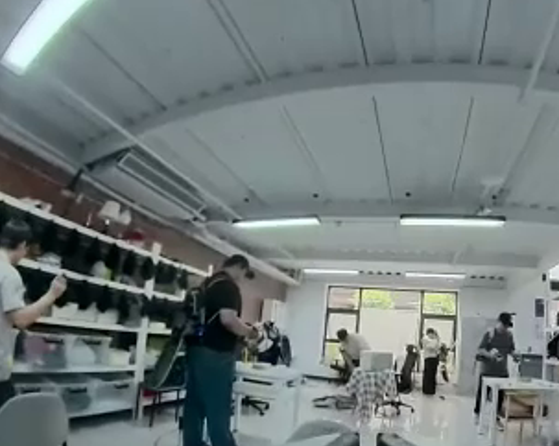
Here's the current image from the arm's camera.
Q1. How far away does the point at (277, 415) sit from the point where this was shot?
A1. Around 3.28 meters.

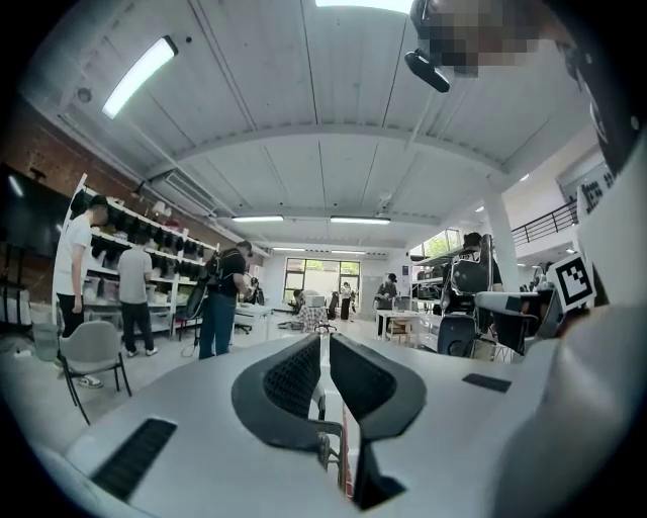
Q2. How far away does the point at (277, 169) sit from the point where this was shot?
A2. Around 2.17 meters.

